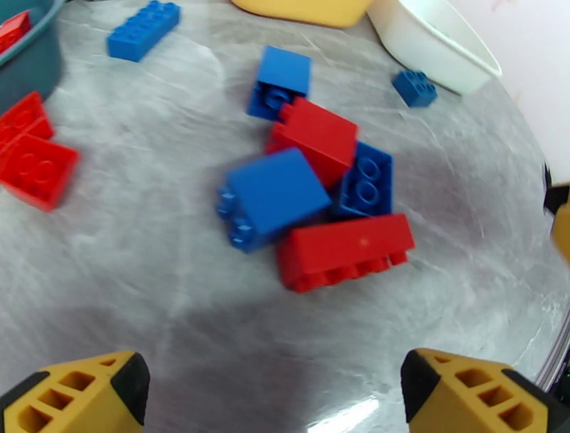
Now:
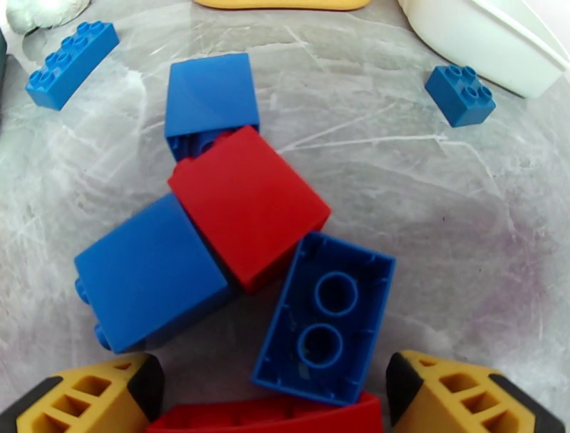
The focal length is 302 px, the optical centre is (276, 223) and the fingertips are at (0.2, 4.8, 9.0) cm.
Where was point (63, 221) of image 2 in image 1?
[168, 135]
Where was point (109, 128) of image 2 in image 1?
[195, 79]
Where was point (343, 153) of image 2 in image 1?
[350, 113]
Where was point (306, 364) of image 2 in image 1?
[363, 202]
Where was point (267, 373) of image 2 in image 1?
[347, 204]
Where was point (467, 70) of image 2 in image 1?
[420, 74]
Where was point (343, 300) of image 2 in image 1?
[371, 175]
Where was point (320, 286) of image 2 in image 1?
[363, 165]
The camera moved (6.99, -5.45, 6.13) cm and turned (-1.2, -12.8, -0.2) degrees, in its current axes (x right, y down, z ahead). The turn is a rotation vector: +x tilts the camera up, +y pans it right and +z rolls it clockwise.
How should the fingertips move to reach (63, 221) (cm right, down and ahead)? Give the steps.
Same point in image 1: (168, 135)
Lens distortion: too large to triangulate
Estimated depth ≈ 10.9 cm
Right of the camera ≈ -9.6 cm
Down from the camera ≈ -0.1 cm
From the fingertips = (right, down, depth) − fingertips = (-9.6, -0.1, 10.9) − (0.2, 4.8, 9.0) = (-9.8, -4.9, 1.9) cm
Is that point where the fingertips would close? no
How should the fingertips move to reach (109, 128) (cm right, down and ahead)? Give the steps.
Same point in image 1: (195, 79)
Lens distortion: too large to triangulate
Estimated depth ≈ 12.6 cm
Right of the camera ≈ -8.3 cm
Down from the camera ≈ -4.7 cm
From the fingertips = (right, down, depth) − fingertips = (-8.3, -4.7, 12.6) − (0.2, 4.8, 9.0) = (-8.5, -9.5, 3.6) cm
Is that point where the fingertips would close? no
